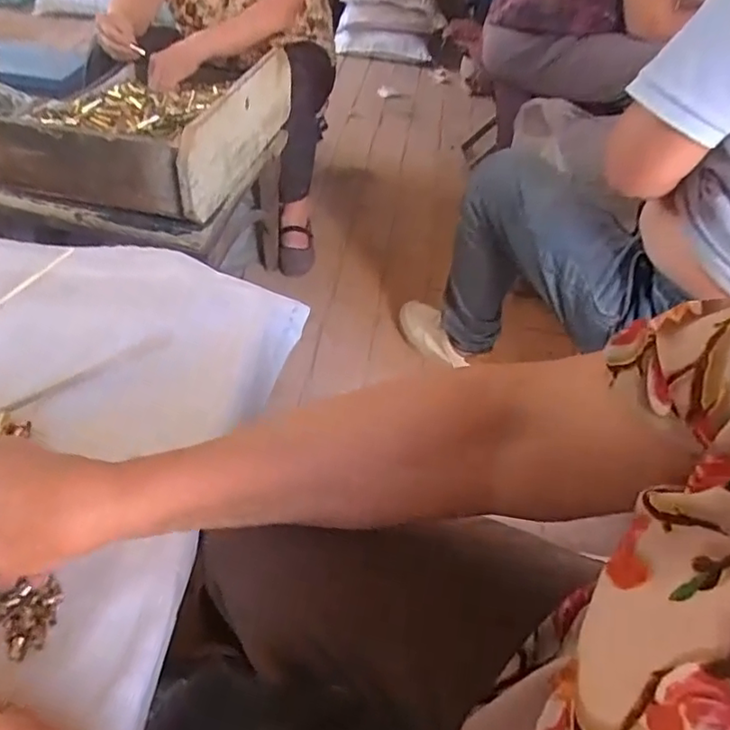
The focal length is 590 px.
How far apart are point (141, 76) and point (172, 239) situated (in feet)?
1.600

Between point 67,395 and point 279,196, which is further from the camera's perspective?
point 279,196

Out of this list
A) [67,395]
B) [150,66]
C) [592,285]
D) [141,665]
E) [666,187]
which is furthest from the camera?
[150,66]

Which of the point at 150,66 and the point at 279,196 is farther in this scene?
the point at 279,196

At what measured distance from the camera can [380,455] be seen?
31.4 centimetres

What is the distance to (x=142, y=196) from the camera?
848 mm

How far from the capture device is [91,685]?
31.8 cm

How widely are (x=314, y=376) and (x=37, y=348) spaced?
92.8 centimetres

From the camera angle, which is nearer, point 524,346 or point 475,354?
point 475,354

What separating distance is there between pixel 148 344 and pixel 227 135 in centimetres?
61.3

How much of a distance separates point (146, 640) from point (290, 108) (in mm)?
1091

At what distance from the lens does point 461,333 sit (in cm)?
123.1

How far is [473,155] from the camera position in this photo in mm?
2163

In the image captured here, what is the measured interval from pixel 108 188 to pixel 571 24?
1.328 m

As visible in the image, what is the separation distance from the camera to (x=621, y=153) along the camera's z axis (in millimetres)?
719

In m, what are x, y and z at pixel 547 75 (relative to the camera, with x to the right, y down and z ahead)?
(0.541, -0.869, 1.799)

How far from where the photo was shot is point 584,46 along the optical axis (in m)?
1.675

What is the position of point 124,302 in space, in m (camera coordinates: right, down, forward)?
(-0.211, -0.055, 0.501)

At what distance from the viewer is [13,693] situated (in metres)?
0.307

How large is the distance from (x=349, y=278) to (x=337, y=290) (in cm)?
4.9

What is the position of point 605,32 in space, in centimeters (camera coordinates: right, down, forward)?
(60.3, -84.3, 153.1)

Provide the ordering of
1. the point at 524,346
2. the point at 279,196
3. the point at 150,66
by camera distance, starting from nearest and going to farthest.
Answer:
the point at 150,66 < the point at 279,196 < the point at 524,346

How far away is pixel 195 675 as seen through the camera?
0.475 metres
